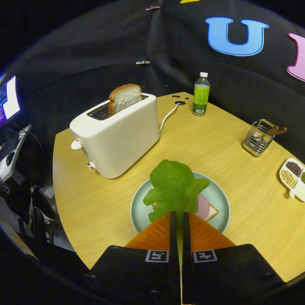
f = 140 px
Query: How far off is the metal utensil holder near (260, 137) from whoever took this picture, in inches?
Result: 11.9 inches
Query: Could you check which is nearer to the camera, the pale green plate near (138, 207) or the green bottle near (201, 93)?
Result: The pale green plate
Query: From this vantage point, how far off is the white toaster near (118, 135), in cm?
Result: 28.2 centimetres
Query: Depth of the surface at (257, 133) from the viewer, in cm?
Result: 30.9 centimetres
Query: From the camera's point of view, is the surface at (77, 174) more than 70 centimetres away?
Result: No
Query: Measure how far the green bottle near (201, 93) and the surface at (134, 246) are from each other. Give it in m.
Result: 0.548 metres
